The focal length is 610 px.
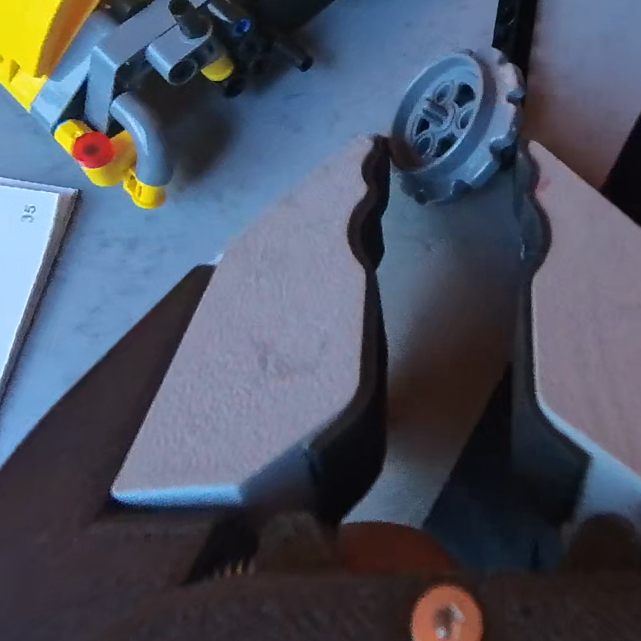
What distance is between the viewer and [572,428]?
6.9 centimetres

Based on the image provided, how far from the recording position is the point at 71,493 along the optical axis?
75 millimetres

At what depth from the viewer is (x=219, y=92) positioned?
164 millimetres

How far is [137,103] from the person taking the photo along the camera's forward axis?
0.456 ft

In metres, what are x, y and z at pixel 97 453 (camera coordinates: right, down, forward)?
(-0.023, 0.013, 0.078)

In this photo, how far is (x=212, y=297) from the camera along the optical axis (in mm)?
94

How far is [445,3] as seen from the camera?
157 mm

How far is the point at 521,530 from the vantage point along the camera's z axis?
0.560 feet

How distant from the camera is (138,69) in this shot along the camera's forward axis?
0.455 ft

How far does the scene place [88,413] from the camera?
0.083m
